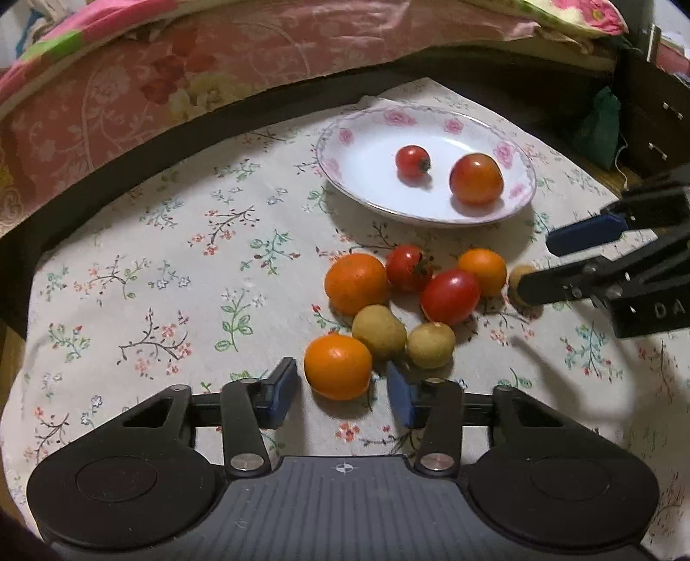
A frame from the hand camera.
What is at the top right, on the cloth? It is a white plate with pink floral decorations.
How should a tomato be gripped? Gently, to avoid crushing it.
If I drew a straight line from the floral tablecloth seen at (x=173, y=259) to the point seen at (x=339, y=367), how long would it be? 15.9 cm.
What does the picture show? A black gripper reaches for small round produce on a floral cloth, with a plate behind and another robot gripper at the right.
The point seen at (x=339, y=367) — depth? 14.5 cm.
Farther one, the spot at pixel (x=126, y=331) or the spot at pixel (x=368, y=406)? The spot at pixel (x=126, y=331).
Answer this for the image: the spot at pixel (x=210, y=387) closer to the camera than the floral tablecloth seen at (x=173, y=259)? Return a boolean. True
